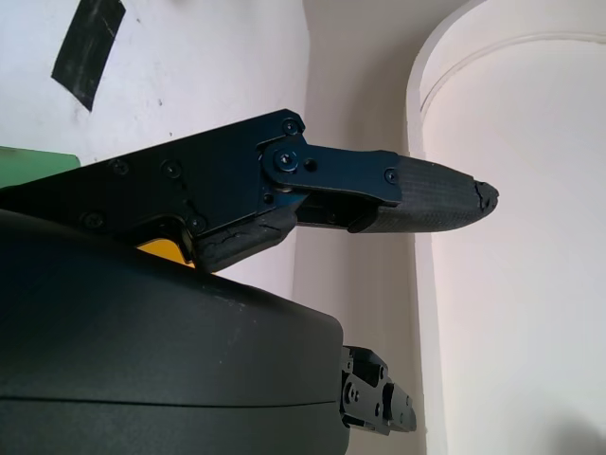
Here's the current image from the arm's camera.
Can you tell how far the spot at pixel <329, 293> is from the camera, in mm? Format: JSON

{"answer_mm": 798}

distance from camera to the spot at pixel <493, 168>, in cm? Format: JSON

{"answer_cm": 98.3}

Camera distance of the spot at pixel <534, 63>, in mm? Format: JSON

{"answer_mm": 1118}

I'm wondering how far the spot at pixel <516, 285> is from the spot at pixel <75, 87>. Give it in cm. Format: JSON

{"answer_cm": 91.9}

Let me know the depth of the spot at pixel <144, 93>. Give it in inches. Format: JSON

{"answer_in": 10.4}

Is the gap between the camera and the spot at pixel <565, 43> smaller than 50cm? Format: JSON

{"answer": false}

